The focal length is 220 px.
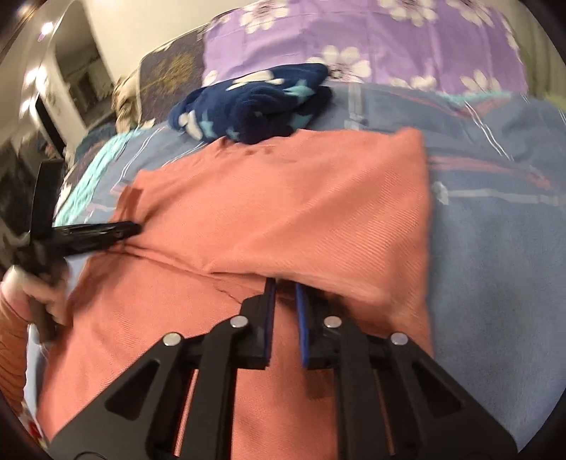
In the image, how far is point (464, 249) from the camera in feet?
0.348

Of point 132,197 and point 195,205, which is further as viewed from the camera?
point 132,197

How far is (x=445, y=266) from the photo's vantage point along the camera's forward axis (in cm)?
10.7

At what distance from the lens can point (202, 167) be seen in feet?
0.825

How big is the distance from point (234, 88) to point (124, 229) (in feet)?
0.854

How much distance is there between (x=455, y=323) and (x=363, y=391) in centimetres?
8.2

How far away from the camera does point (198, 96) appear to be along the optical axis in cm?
39.7

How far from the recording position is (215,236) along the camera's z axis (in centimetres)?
16.0

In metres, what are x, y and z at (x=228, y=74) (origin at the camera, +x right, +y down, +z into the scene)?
(-0.236, -0.638, 0.747)

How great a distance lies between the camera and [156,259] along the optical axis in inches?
6.78

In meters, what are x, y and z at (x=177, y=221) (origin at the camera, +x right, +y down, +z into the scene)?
(-0.102, -0.003, 0.192)

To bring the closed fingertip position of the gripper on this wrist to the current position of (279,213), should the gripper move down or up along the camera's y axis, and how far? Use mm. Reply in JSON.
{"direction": "up", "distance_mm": 44}

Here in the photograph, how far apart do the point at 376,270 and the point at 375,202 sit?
48 mm

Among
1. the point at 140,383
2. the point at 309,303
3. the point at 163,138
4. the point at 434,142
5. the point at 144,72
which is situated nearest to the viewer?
the point at 140,383

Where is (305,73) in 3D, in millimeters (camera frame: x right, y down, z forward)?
(35, -250, 297)

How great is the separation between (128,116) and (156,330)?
1407mm

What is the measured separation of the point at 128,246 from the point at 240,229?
14.9 centimetres

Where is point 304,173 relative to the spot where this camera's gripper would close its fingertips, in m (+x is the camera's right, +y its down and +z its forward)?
(0.015, -0.077, 0.040)

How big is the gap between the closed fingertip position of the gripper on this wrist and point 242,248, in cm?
3.5

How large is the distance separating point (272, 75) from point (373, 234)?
0.353 metres

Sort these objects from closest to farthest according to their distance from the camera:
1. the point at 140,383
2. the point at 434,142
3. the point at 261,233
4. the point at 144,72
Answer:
the point at 140,383, the point at 261,233, the point at 434,142, the point at 144,72

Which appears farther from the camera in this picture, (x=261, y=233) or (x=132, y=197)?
(x=132, y=197)

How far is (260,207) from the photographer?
161 mm

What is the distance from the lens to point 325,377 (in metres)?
0.086

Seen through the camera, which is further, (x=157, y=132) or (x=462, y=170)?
(x=157, y=132)

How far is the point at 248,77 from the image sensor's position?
0.325 metres

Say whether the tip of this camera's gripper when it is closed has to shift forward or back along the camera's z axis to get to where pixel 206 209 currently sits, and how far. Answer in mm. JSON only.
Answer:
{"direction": "forward", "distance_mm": 57}
